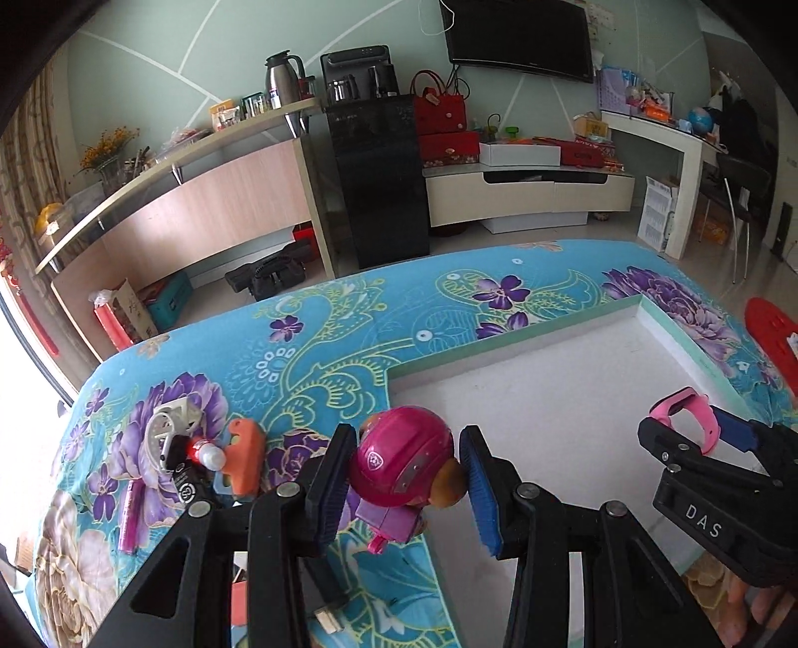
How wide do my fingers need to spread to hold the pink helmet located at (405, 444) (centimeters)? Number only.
2.7
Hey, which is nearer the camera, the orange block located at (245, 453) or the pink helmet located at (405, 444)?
pink helmet
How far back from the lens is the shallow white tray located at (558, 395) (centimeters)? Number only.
22.6
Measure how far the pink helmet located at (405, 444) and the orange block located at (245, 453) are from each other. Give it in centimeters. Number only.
17.7
